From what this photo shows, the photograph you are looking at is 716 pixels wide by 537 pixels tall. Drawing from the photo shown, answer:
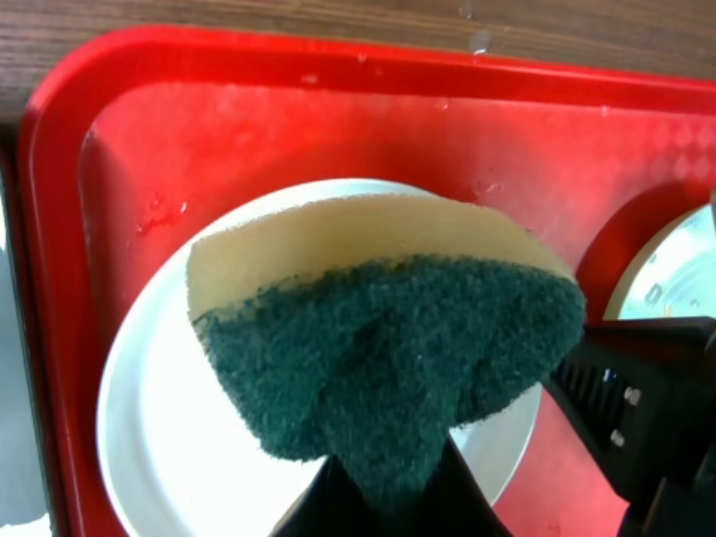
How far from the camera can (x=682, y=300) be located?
9.99 inches

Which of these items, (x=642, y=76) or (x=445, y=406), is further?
(x=642, y=76)

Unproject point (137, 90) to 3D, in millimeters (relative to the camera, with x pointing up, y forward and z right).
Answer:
(63, 176, -77)

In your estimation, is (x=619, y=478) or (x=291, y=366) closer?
(x=291, y=366)

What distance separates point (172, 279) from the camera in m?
0.180

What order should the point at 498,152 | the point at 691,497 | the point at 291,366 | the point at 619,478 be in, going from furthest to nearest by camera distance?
the point at 498,152 → the point at 619,478 → the point at 691,497 → the point at 291,366

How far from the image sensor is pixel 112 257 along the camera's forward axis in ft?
0.602

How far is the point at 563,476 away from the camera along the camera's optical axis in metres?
0.271

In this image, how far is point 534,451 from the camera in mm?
261

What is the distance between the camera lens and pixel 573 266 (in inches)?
9.69

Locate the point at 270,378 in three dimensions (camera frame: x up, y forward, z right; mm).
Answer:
(-15, 66, -12)

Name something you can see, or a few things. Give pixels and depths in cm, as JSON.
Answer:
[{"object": "red tray", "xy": [366, 121], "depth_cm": 20.2}]

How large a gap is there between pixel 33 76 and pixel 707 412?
0.256 m

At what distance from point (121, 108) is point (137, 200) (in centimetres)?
3.2

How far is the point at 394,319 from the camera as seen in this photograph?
0.065m

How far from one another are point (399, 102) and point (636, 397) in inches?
5.92

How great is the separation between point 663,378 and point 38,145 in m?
0.222

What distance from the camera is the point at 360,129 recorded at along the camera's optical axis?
20.2 centimetres
